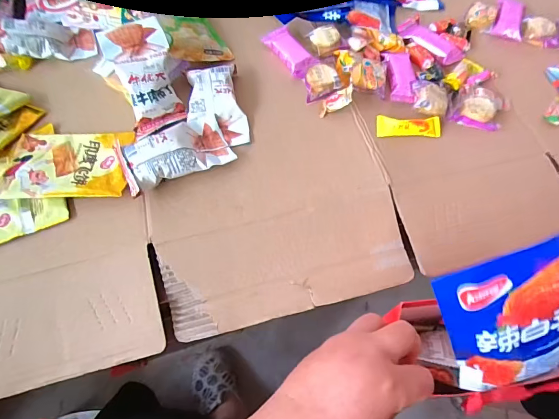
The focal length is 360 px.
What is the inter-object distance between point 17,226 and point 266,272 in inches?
11.41

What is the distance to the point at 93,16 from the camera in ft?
1.706

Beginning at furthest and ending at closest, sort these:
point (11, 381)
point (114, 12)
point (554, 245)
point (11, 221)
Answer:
1. point (114, 12)
2. point (11, 221)
3. point (11, 381)
4. point (554, 245)

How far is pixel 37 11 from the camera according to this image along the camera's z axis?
0.541 m

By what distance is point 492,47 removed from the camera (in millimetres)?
540

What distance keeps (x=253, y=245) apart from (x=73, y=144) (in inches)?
10.55

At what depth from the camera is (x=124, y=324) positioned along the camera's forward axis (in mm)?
377

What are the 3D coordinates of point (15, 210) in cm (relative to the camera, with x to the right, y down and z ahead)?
(-30.5, 0.1, 41.4)

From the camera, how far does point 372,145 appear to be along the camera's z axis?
0.450 meters

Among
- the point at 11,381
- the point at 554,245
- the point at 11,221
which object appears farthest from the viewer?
the point at 11,221

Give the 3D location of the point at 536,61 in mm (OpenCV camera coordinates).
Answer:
(378, -218, 526)

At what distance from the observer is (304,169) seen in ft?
1.429

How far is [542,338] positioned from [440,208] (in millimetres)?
221

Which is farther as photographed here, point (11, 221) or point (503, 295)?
point (11, 221)

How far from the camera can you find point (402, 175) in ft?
1.432

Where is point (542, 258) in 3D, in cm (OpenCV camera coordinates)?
(13.6, 2.5, 18.5)

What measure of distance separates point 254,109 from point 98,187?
0.720 feet

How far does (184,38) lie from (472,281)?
0.470 m

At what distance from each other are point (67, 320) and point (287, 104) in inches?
14.45

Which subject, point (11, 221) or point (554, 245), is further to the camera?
point (11, 221)

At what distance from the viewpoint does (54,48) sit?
1.712 feet

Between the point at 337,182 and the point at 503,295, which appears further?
the point at 337,182

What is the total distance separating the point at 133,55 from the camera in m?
0.443
